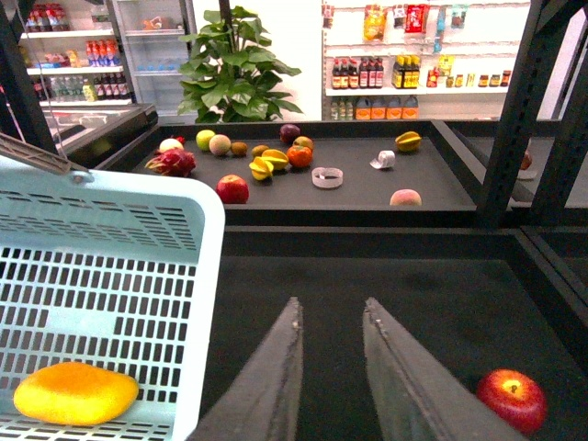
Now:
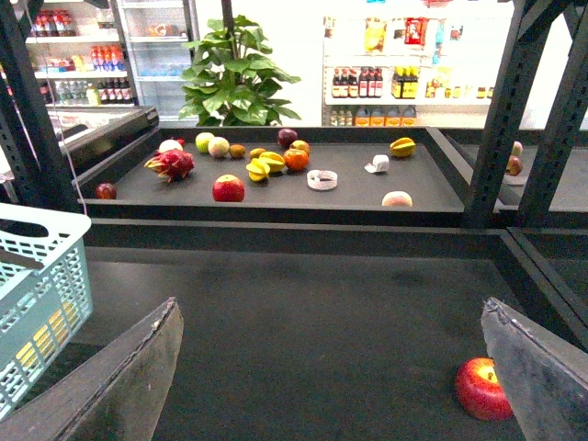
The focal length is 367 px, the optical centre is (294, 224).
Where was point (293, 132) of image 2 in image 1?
[296, 128]
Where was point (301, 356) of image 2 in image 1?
[315, 368]
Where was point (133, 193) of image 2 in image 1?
hidden
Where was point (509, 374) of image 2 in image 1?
on the gripper
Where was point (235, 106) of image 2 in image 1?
[235, 100]
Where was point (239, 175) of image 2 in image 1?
[242, 174]
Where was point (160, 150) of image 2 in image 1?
[160, 149]
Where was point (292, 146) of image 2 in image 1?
[295, 143]
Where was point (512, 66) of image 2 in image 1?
[529, 61]
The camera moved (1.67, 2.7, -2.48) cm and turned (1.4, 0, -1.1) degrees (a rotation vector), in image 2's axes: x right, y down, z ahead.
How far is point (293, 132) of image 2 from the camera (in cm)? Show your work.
Same point in image 1: (296, 128)
Lens distortion: small
With the camera's turn undone = (296, 128) rotated by (-1.4, 0, 1.1) degrees = (298, 138)
Shift in y = 138 - 132 = 6 px, too small to triangulate
Estimated depth ≈ 147.6 cm
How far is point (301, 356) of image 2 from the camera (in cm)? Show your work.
Same point in image 1: (315, 368)
Lens distortion: small
With the camera's turn undone = (315, 368) rotated by (-1.4, 0, 1.1) degrees = (312, 379)
Shift in y = 379 - 356 = 23 px
Pixels from centre = 379 - 224 = 155 px
Depth = (focal length × move down - pixels from centre × move ahead) / shift = (367 × 2.7 - 155 × (-2.48)) / 23 = (990.9 - (-384.4)) / 23 = 1375.3 / 23 = 59.8 cm
